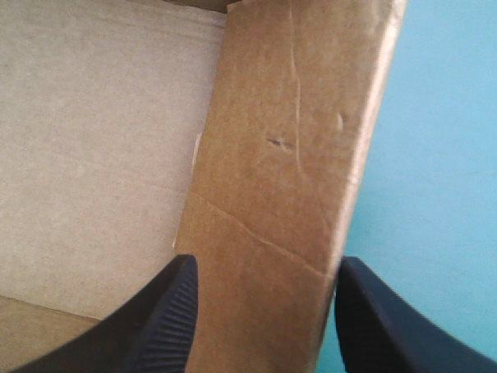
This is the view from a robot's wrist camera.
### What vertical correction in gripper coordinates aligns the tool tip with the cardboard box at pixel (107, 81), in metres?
up by 0.044 m

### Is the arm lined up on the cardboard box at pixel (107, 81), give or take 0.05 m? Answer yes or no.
no

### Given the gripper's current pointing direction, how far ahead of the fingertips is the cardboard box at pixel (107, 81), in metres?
approximately 0.121 m

